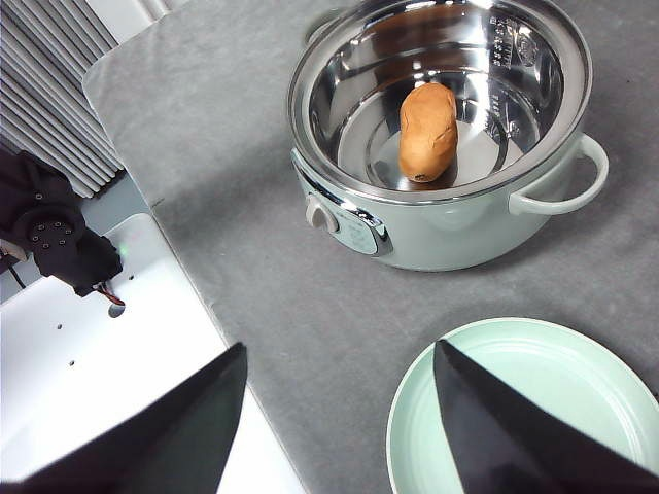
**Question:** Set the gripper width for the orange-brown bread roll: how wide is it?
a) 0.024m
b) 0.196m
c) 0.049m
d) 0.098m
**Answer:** c)

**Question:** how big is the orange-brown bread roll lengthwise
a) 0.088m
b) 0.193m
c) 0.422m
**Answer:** a)

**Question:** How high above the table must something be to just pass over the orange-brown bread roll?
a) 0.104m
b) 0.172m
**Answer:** a)

